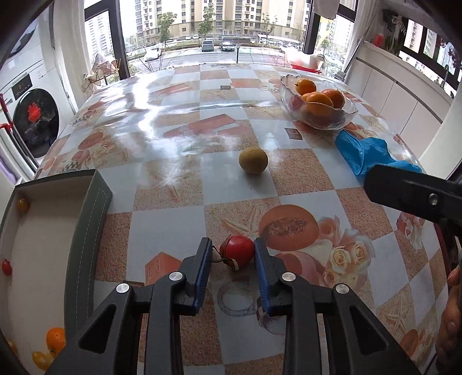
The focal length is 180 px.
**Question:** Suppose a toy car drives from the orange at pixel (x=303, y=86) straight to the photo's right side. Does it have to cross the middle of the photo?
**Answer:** no

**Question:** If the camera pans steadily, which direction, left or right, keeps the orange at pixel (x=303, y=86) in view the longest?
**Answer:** right

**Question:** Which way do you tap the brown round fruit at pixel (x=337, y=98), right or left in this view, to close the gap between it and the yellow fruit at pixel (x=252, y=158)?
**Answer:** left

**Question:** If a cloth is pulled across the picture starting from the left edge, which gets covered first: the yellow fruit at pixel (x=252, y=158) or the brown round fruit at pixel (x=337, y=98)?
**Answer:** the yellow fruit

